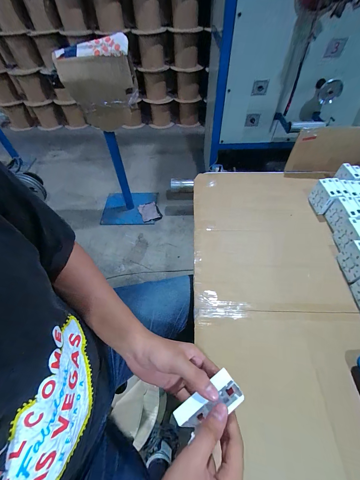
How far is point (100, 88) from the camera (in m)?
0.996
